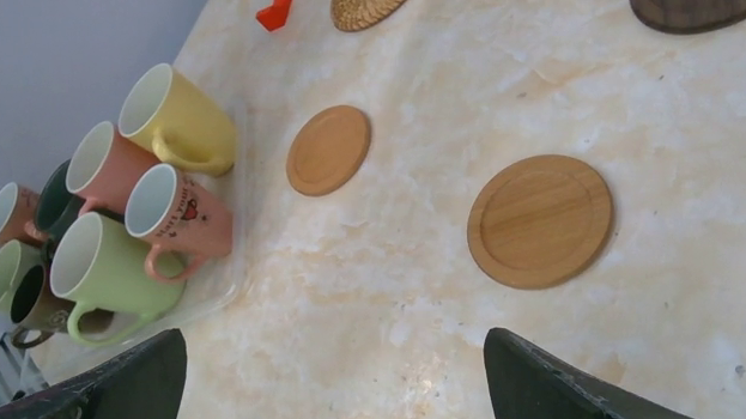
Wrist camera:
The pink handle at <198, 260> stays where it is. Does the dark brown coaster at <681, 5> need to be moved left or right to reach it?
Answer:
left
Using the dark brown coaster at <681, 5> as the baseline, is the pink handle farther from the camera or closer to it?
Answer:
farther
